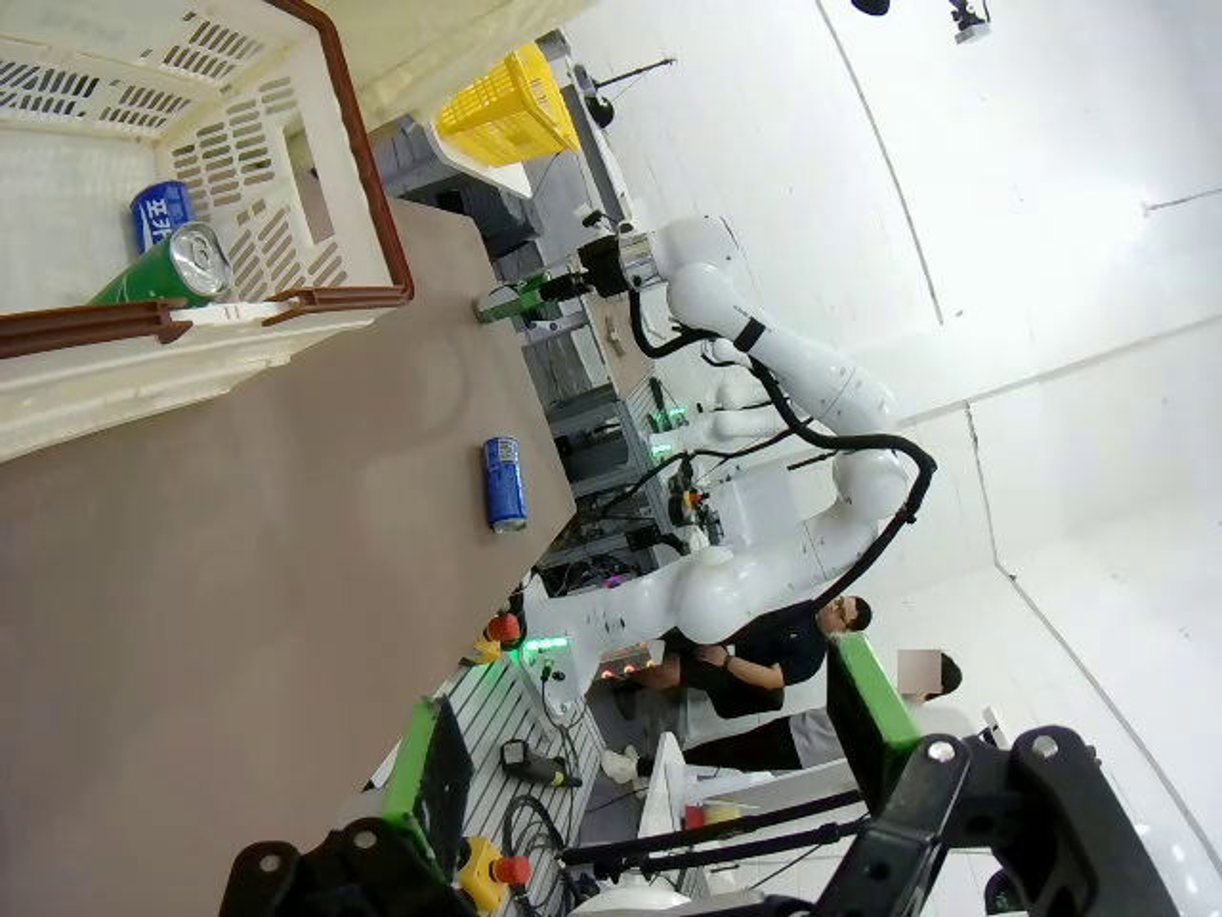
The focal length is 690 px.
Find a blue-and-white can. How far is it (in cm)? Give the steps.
Location: (503, 480)
Edge pixels: (497, 436), (508, 527)
Size in the image = sqrt((508 - 497)**2 + (527 - 436)**2) = 92 px
Actual size ~ 13.6 cm
Distance from the camera = focal length * actual size / size in the image = 690 * 13.6 / 92 = 102.0 cm
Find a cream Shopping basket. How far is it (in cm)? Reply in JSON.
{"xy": [361, 193], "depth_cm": 44.9}
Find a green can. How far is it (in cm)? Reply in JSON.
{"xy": [163, 270], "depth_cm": 32.9}
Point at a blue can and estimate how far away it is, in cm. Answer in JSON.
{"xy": [163, 209], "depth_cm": 42.9}
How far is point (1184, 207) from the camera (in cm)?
352.8
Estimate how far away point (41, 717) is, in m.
0.28
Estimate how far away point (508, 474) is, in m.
0.97
